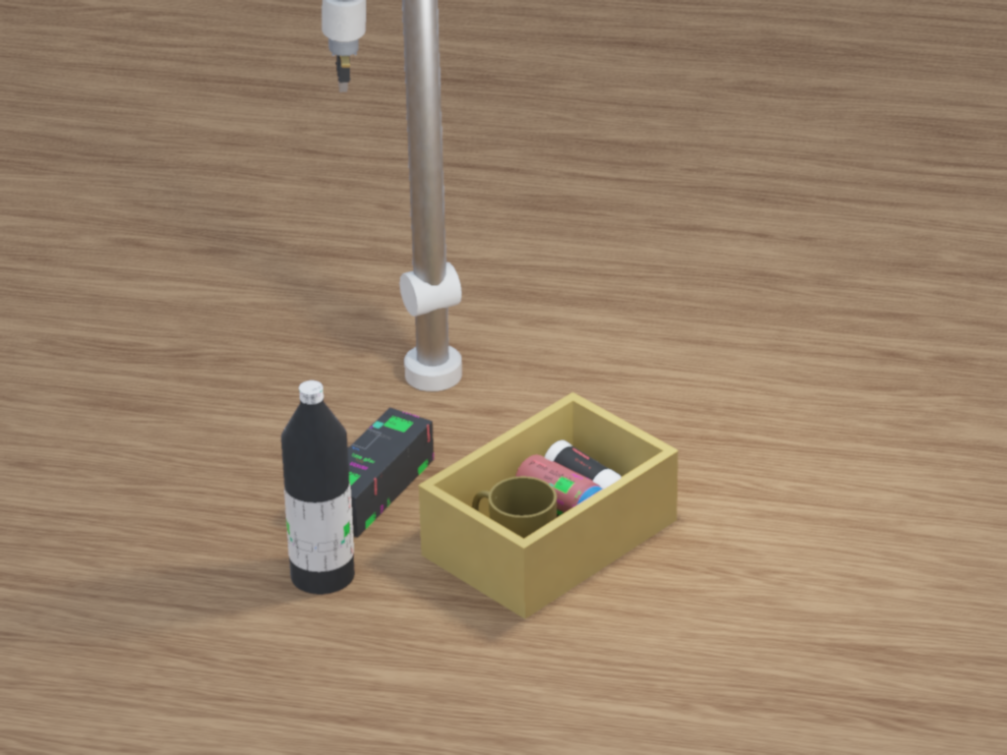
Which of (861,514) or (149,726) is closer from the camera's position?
(149,726)

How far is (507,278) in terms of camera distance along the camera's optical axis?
496.3 cm

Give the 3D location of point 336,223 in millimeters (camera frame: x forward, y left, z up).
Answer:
(5103, 265, 245)

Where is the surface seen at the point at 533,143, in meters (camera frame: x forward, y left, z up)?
(5.298, -0.050, 0.387)

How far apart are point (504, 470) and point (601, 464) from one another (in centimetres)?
13.4

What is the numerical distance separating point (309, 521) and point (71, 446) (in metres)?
0.519

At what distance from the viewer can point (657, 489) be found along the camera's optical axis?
4385mm

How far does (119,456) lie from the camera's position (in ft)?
15.085

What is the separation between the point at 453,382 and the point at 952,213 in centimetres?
91.2

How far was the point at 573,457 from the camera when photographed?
175.09 inches

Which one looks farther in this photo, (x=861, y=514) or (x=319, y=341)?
(x=319, y=341)

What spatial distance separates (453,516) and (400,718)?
1.035 ft

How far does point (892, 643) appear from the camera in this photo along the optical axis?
4226 millimetres

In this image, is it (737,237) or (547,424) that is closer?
(547,424)

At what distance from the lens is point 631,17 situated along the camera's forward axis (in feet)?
18.527

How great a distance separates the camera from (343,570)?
170.24 inches

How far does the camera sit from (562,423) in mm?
4488

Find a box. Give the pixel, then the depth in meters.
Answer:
(386,463), 4.455 meters
